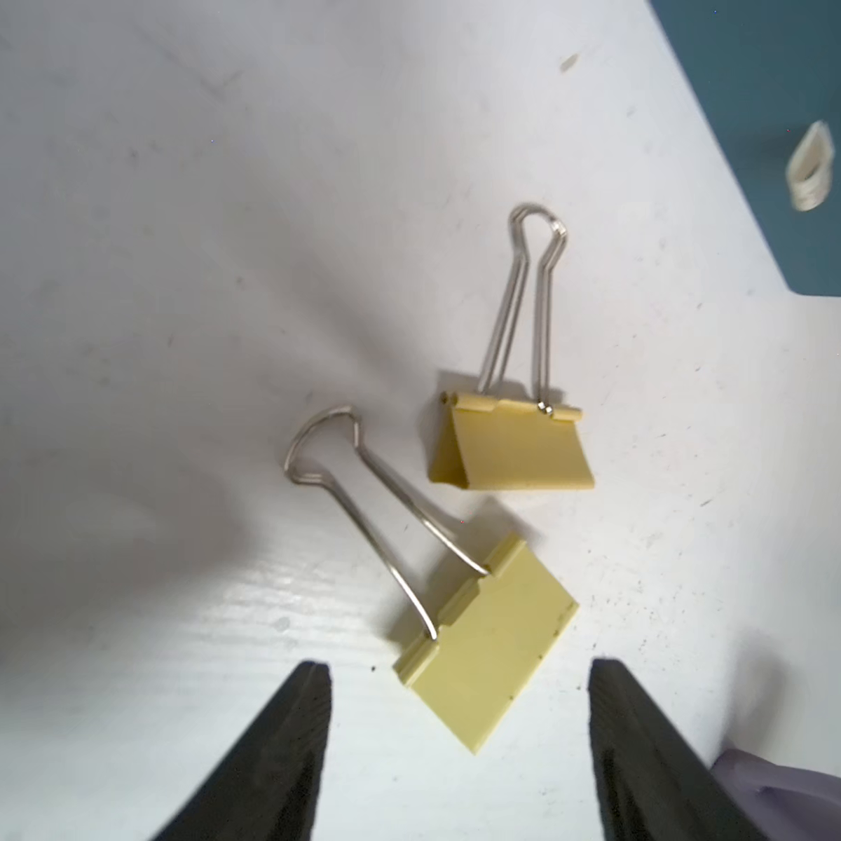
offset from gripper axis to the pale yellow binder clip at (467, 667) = 2 mm right, 35 mm down
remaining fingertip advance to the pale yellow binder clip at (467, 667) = 28 mm
